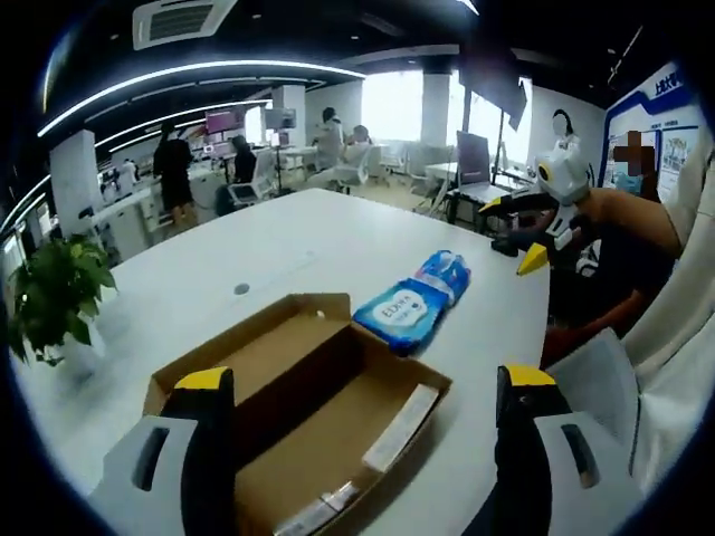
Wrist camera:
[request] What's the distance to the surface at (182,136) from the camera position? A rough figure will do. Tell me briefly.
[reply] The surface at (182,136) sits about 4.2 meters away.
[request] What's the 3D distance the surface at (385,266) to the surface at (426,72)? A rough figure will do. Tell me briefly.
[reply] Best guess: 5.4 meters.
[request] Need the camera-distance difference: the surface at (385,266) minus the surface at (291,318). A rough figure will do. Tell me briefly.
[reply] The surface at (385,266) is farther by 0.2 meters.
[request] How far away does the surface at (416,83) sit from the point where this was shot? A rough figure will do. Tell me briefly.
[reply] 3.9 meters.
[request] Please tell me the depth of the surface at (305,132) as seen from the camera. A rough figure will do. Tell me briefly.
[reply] The camera is 5.9 meters from the surface at (305,132).
